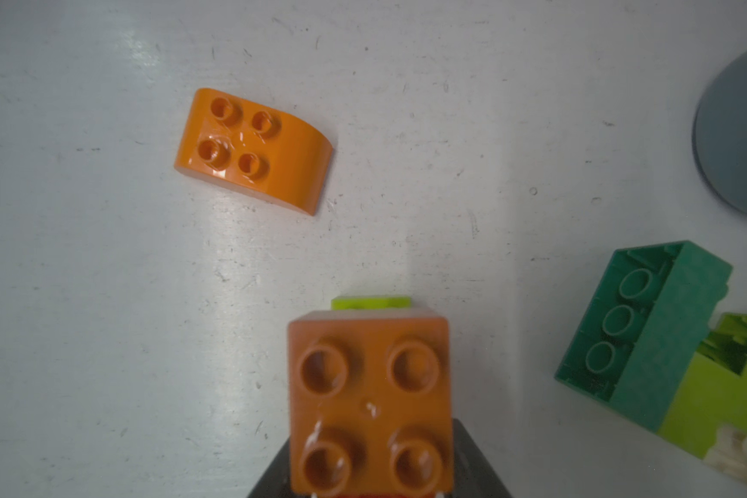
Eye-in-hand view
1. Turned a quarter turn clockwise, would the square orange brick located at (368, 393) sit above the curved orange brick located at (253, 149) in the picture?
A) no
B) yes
A) no
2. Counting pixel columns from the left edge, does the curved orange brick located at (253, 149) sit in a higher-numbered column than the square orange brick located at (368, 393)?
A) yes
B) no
B) no
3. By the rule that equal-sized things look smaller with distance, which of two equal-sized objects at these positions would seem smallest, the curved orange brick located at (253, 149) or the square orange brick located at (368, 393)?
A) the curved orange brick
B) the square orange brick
A) the curved orange brick
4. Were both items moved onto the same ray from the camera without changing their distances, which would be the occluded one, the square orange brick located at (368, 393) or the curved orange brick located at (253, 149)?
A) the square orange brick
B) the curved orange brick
B) the curved orange brick
